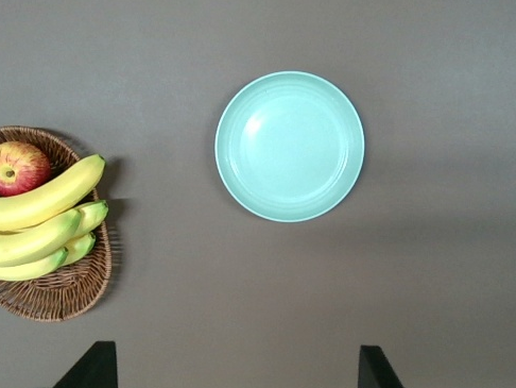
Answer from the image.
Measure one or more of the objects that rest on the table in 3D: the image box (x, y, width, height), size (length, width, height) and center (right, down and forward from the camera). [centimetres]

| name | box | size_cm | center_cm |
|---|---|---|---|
| turquoise plate | [216, 71, 148, 151] | [19.4, 19.3, 1.9] | [4.3, -6.2, 56.4] |

